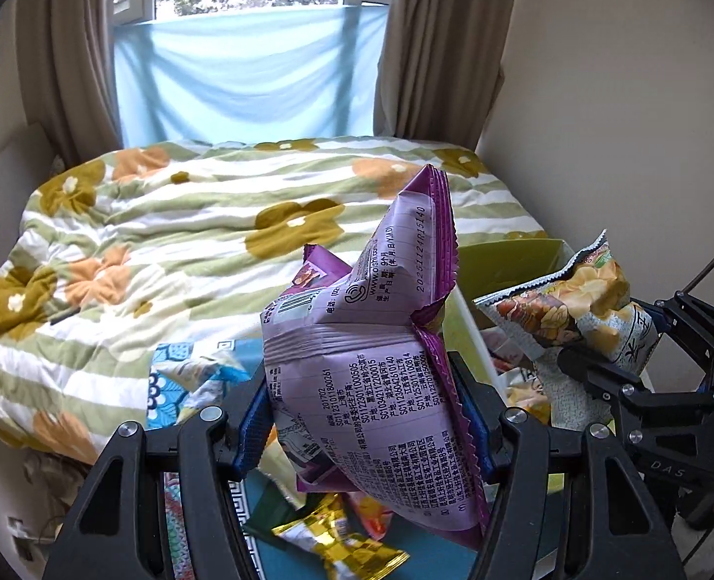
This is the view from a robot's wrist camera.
Q1. Are the camera and the spot at pixel (x=242, y=227) separated by more than 150 cm? Return a boolean.
A1. False

Q2. Are the camera and the spot at pixel (x=264, y=376) separated by more than 20 cm? Return a boolean.
A2. False

Q3. Are the camera and the spot at pixel (x=206, y=97) separated by more than 42 cm? Return a boolean.
A3. True

